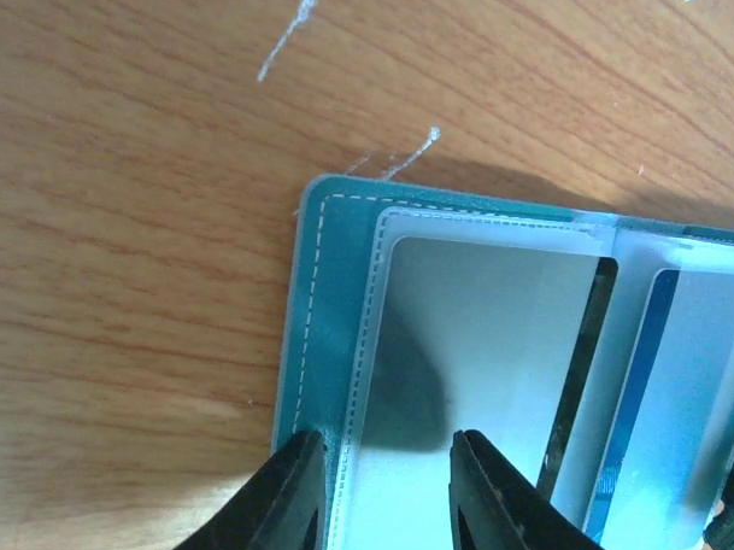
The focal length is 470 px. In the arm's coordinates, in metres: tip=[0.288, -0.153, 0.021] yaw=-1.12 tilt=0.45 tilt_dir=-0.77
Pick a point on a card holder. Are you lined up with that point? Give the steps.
Card holder: at (446, 312)
Spot straight below the gripper: (380, 451)
Offset right in the image ~ 0.014 m
Offset up in the image ~ 0.029 m
Image right, in the arm's axes = (cos(yaw), sin(yaw)) = (cos(-1.12), sin(-1.12)) = (0.436, -0.900)
Image up, in the arm's axes = (-sin(yaw), cos(yaw)) = (0.900, 0.436)
Move = offset right * image right + offset up * image up = 0.014 * (0.436, -0.900) + 0.029 * (0.900, 0.436) = (0.032, 0.000) m
Target = tip + move = (0.288, -0.153) + (0.032, 0.000) = (0.320, -0.153) m
Length of the move = sqrt(0.032**2 + 0.000**2) = 0.032 m
Lined up (within 0.02 m)? 0.032 >= 0.02, so no
